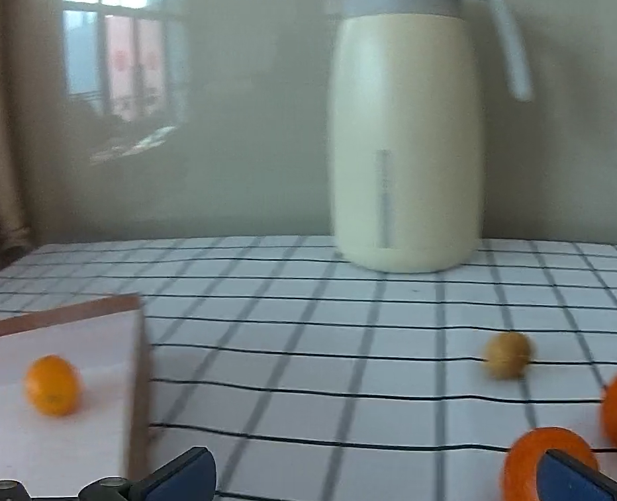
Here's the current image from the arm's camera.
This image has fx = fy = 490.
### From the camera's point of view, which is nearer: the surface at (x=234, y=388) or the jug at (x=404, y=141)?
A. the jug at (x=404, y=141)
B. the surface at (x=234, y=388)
B

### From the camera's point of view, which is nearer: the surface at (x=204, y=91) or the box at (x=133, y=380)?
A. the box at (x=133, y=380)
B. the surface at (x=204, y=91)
A

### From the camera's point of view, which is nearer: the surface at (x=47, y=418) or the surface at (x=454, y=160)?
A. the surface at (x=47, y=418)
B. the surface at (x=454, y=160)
A

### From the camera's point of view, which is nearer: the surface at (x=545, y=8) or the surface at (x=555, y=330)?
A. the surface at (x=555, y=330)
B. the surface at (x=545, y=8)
A

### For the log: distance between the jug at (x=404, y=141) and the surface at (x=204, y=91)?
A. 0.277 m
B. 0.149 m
A

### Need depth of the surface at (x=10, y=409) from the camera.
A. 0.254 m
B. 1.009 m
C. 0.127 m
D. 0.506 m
A

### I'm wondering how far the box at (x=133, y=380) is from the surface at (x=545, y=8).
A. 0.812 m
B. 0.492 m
B

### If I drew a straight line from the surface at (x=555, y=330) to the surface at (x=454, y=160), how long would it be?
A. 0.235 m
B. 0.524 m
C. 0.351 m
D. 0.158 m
D

